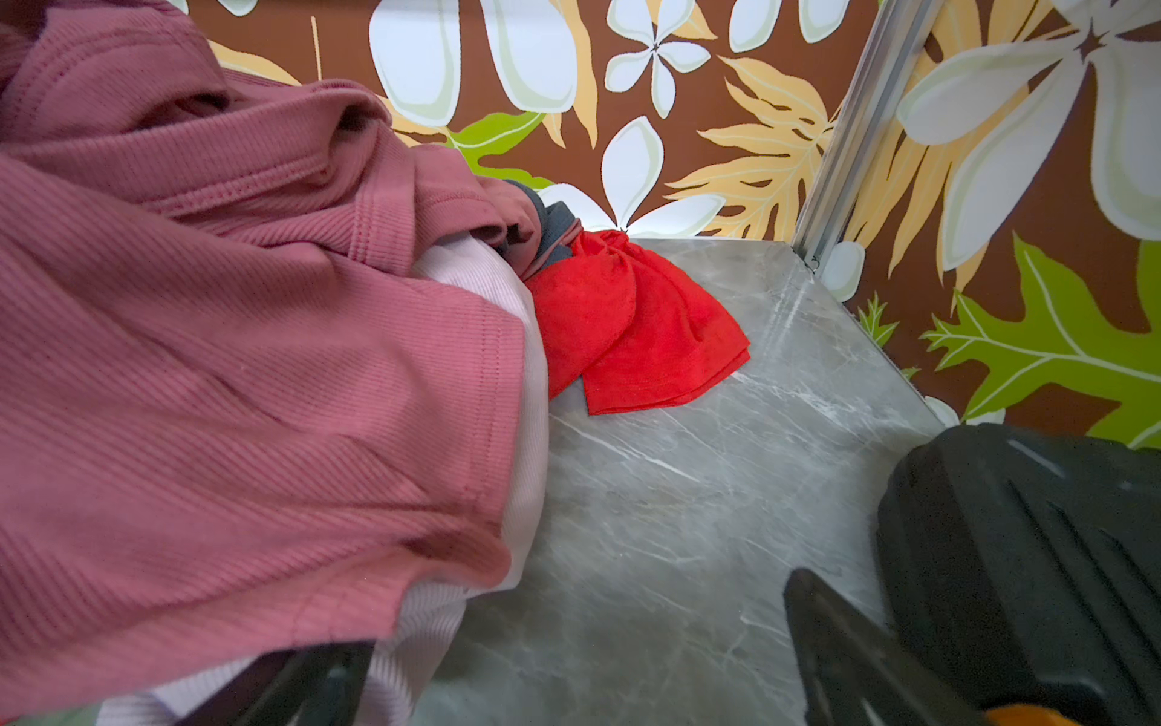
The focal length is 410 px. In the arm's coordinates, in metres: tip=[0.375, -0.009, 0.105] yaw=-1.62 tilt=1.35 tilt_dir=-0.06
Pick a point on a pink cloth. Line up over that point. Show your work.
Pink cloth: at (260, 412)
Going straight down, the gripper lands at: (567, 709)
Error right in the image ≈ -0.075 m
Error up in the image ≈ 0.025 m
Image right, in the arm's axes = (cos(yaw), sin(yaw)) = (cos(-1.62), sin(-1.62)) = (-0.049, -0.999)
Image up, in the arm's axes = (-sin(yaw), cos(yaw)) = (0.999, -0.049)
Move = error right · image right + error up · image up = -0.075 · (-0.049, -0.999) + 0.025 · (0.999, -0.049) = (0.029, 0.074) m
New position = tip + move = (0.375, -0.009) + (0.029, 0.074) = (0.404, 0.065) m
Length of the move = √(0.029² + 0.074²) = 0.079 m
Lined up already (within 0.02 m)? 0.079 ≥ 0.02, so no
